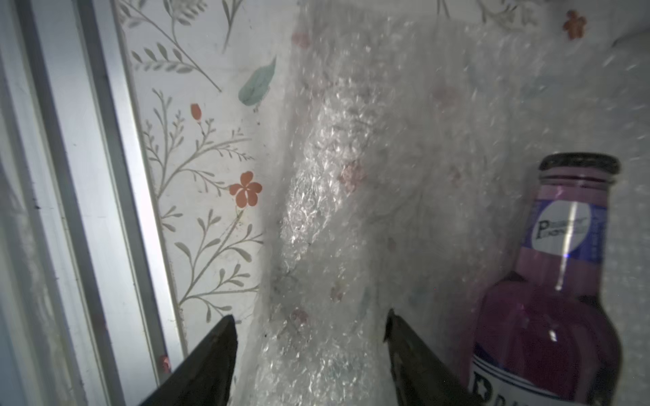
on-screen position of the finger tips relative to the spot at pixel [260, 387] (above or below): above
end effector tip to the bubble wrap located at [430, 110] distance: 5.3 inches
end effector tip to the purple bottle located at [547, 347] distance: 4.5 inches
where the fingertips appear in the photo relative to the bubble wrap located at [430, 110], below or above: below
